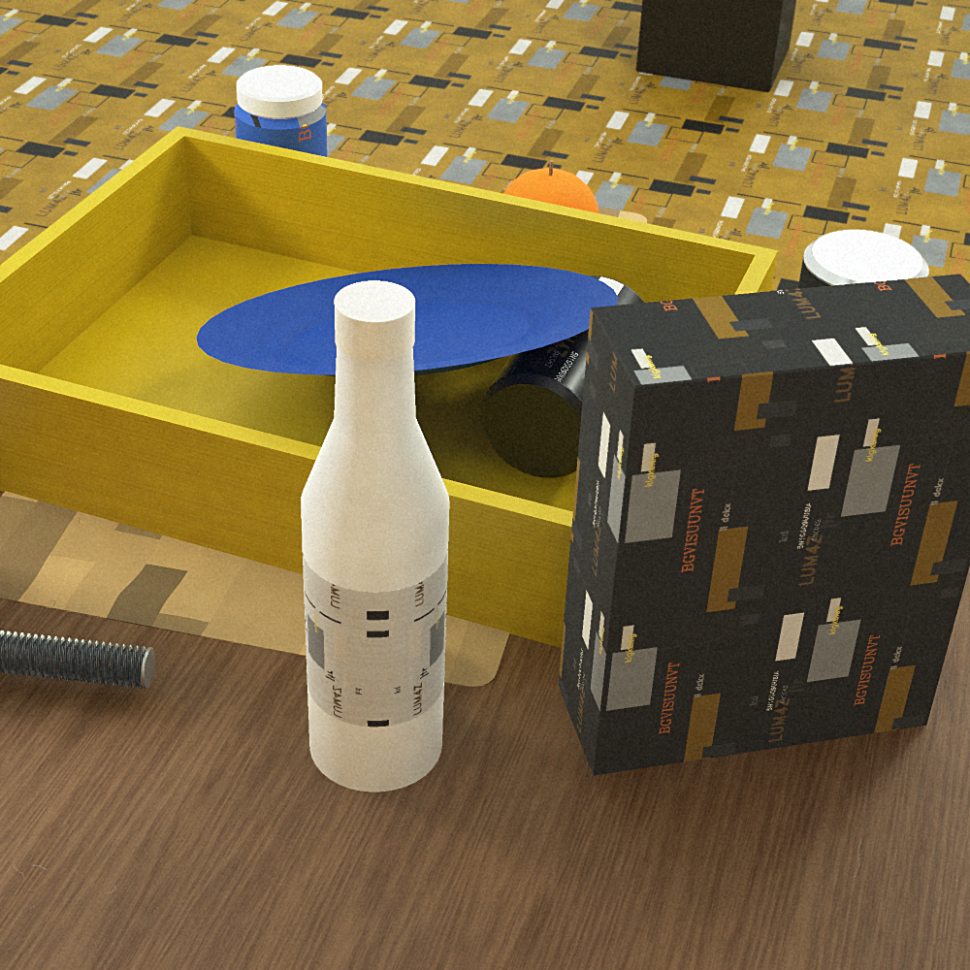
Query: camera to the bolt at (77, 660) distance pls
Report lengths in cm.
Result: around 76.9 centimeters
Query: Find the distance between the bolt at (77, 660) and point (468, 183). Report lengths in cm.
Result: around 203.0 centimeters
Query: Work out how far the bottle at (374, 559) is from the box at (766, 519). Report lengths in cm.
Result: around 16.0 centimeters
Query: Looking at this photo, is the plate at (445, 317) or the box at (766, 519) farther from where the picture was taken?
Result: the plate
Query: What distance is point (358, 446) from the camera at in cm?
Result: around 64.5 centimeters
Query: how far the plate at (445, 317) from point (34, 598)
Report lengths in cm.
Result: around 28.3 centimeters
